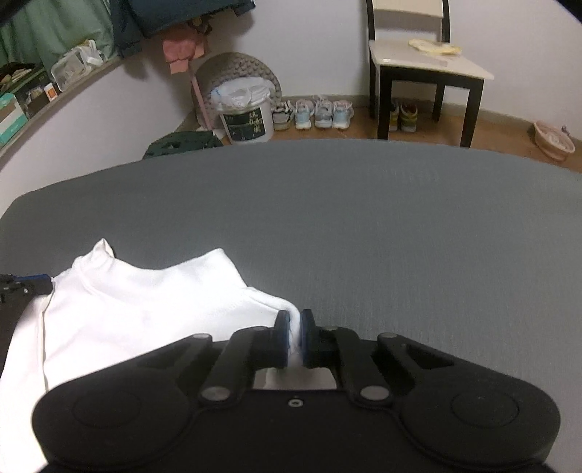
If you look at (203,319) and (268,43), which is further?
(268,43)

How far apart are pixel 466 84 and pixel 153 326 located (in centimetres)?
108.1

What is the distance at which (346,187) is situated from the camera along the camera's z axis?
0.795 ft

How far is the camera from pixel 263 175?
0.877 ft

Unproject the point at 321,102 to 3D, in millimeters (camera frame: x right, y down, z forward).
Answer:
(116, -716, 1150)

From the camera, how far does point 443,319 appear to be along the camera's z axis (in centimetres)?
16.3

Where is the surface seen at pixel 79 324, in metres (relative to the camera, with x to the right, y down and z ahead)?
(-0.180, 0.060, 0.163)

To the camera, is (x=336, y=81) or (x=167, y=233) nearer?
(x=167, y=233)

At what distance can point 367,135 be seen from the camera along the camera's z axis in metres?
1.123

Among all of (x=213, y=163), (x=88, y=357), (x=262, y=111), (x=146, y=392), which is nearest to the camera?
(x=146, y=392)

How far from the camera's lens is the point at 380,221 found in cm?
21.6

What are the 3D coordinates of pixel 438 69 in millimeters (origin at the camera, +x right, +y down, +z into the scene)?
(469, -609, 654)

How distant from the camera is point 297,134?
1.180 meters

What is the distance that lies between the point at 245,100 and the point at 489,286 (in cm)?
106.4

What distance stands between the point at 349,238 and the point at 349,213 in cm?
2.6

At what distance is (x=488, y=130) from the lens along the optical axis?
1.126 meters

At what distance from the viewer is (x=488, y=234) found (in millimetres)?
193

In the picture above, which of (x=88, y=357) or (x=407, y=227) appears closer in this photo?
(x=88, y=357)

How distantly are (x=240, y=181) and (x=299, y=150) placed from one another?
0.074m

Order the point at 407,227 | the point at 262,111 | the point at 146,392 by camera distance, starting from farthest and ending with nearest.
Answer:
the point at 262,111
the point at 407,227
the point at 146,392

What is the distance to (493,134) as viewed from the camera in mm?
1102

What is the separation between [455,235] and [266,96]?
1.049 metres

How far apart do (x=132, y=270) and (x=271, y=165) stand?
6.81 inches
